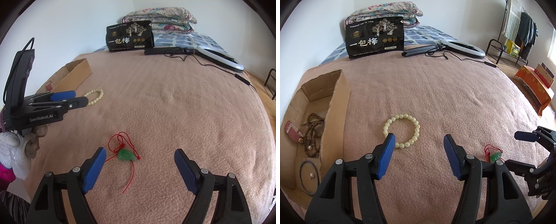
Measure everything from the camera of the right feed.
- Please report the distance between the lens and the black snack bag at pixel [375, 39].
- ~31.9cm
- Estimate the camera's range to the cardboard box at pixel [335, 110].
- ~12.7cm
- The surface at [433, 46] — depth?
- ~37.7cm
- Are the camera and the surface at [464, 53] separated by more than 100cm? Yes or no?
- No
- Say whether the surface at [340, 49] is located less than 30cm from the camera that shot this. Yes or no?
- No
